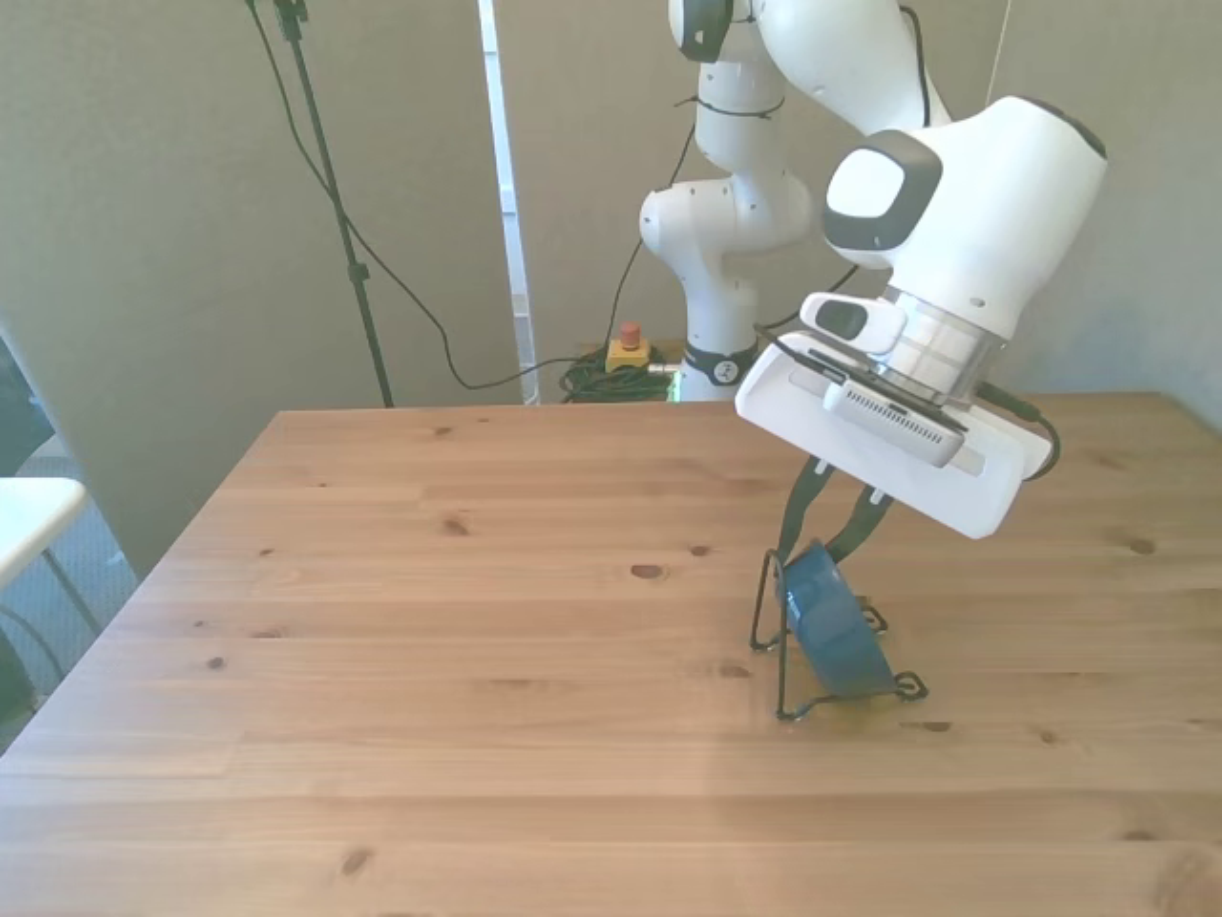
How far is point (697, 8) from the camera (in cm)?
75.2
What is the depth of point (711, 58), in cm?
80.3
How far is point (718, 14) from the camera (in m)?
0.745
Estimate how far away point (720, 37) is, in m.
0.768
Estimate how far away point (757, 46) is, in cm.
78.4
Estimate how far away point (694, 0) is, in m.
0.751
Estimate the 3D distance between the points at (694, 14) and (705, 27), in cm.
1.7
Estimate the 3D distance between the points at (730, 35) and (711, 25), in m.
0.025
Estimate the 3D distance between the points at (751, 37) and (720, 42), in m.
0.032
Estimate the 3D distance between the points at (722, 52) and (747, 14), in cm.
5.2
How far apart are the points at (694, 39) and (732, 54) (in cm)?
4.8
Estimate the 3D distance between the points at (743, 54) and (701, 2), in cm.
7.6
